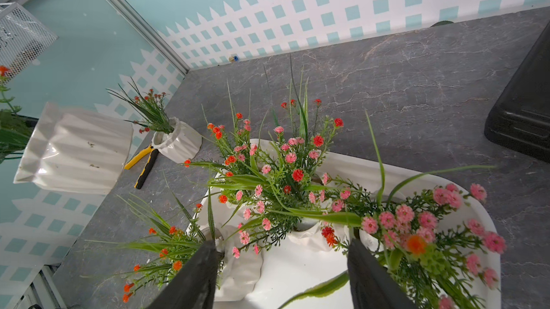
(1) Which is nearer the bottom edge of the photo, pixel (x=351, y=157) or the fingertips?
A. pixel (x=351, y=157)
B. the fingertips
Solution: B
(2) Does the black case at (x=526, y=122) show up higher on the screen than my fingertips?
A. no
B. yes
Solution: B
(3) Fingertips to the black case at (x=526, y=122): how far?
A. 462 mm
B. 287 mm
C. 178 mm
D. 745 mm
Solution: B
